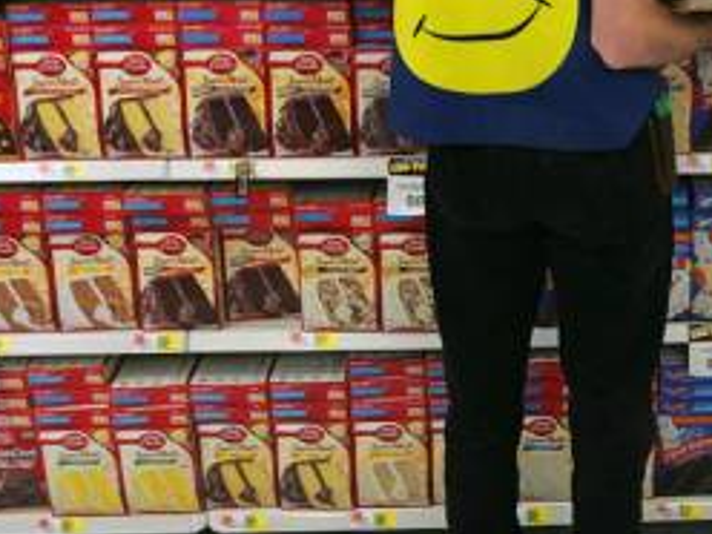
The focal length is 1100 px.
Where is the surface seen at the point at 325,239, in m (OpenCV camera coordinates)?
(-0.06, -0.06, 2.41)

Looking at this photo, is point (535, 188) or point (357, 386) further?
point (357, 386)

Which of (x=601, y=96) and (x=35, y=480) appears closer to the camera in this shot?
(x=601, y=96)

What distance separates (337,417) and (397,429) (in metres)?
0.13

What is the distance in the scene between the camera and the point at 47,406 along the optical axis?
2614 mm

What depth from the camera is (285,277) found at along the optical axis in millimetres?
2474

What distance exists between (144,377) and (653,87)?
142cm

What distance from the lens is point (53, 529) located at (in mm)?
2691

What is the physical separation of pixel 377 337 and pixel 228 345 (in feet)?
1.05

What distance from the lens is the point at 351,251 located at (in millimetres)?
2414

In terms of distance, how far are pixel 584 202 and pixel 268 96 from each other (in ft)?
2.91

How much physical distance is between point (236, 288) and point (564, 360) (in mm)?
852

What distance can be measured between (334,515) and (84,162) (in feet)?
3.08

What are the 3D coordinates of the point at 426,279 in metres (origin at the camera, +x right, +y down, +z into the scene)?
(0.15, 0.03, 2.40)

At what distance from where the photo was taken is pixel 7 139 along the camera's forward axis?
96.4 inches

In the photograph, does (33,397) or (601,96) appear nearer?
(601,96)

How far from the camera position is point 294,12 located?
2.25m

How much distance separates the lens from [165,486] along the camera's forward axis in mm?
2637

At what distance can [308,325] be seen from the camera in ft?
8.15

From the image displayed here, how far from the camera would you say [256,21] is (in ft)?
7.45

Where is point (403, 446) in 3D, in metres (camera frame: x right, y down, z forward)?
(0.11, 0.39, 2.53)
